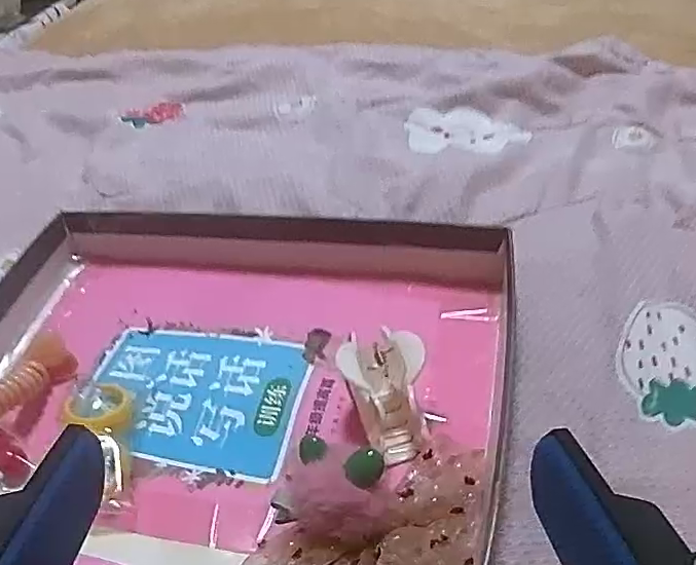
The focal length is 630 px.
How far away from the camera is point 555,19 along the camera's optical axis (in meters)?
0.71

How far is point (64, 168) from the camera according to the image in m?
0.51

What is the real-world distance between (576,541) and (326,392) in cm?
22.4

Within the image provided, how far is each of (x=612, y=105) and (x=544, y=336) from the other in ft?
0.91

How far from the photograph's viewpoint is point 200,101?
1.906 feet

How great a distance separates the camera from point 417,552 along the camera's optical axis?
0.677 ft

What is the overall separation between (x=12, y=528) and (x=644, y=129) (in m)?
0.50

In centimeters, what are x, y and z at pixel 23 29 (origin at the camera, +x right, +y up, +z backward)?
(-93.6, 73.6, -155.2)

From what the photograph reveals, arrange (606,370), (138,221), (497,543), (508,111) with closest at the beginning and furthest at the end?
1. (497,543)
2. (606,370)
3. (138,221)
4. (508,111)

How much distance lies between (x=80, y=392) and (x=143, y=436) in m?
0.05

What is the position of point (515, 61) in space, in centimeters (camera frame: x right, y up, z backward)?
(15.1, 19.6, -52.6)

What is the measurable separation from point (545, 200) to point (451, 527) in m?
0.25

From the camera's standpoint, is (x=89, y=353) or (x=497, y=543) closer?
(x=497, y=543)

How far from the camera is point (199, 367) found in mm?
332

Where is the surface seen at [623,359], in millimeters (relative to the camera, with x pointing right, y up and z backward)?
(137, -38, -291)

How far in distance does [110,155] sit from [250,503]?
1.154ft

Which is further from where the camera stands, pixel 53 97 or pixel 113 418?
pixel 53 97

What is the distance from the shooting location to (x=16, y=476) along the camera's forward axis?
0.28 metres

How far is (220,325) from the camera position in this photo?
35.8 centimetres

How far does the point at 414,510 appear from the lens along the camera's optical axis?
0.23m

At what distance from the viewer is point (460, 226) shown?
34.4 centimetres

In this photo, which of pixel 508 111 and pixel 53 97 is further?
pixel 53 97

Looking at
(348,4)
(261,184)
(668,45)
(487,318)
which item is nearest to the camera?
(487,318)
